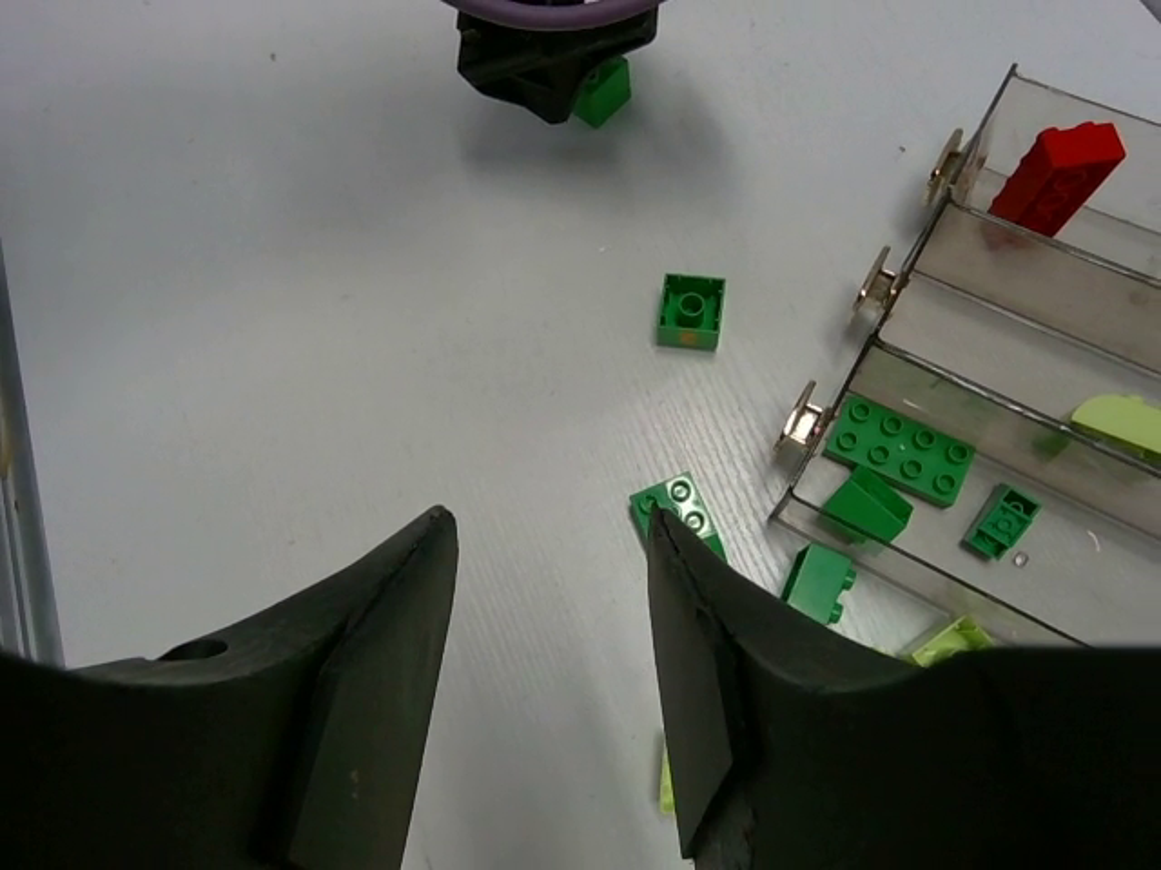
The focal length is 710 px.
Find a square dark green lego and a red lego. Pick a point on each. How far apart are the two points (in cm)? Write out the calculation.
Square dark green lego: pixel (692, 298), depth ≈ 36.8 cm
Red lego: pixel (1065, 164), depth ≈ 31.5 cm
Offset across the image ≈ 16.8 cm
Depth offset = 36.8 − 31.5 = 5.3 cm
Distance = √(offset across the image² + depth offset²) = √(16.8² + 5.3²) = 17.6 cm
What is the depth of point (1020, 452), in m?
0.321
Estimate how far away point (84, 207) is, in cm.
45.8
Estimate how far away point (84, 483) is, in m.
0.400
